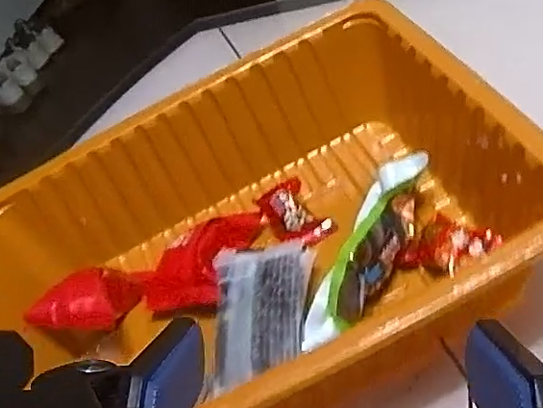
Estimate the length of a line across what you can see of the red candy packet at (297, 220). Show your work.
Physical size ≈ 3.6 cm
Opposite edges: (272, 189), (316, 242)
Size in pixels = √((316 − 272)² + (242 − 189)²) = 69 px
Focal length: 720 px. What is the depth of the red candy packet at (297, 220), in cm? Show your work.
Distance = focal length × physical size / size in pixels = 720 × 3.6 / 69 = 37.6 cm
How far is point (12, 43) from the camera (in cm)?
243.5
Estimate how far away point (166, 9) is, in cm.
238.5
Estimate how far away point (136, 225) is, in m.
0.413
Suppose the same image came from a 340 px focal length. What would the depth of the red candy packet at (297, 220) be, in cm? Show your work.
Distance = focal length × physical size / size in pixels = 340 × 3.6 / 69 = 17.7 cm
